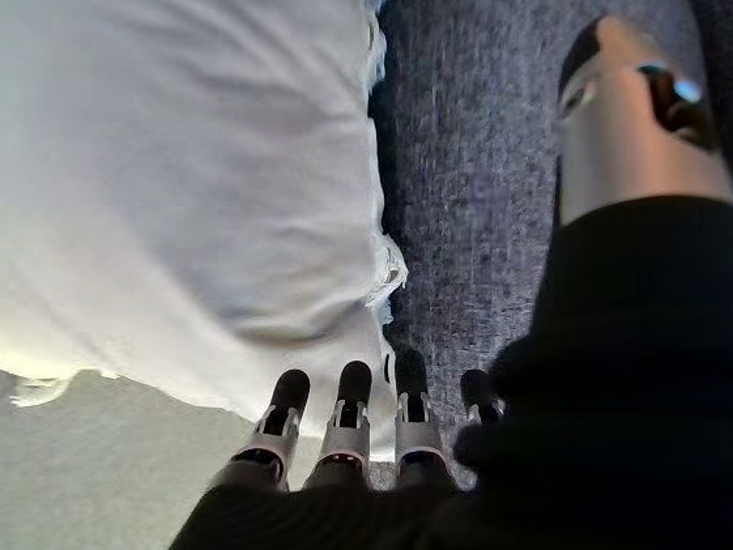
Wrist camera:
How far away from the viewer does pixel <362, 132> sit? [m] 0.195
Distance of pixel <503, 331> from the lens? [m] 0.208
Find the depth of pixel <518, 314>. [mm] 205
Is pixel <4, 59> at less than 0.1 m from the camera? no
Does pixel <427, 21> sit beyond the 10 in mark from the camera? no
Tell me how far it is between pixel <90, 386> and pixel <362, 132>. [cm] 37.3
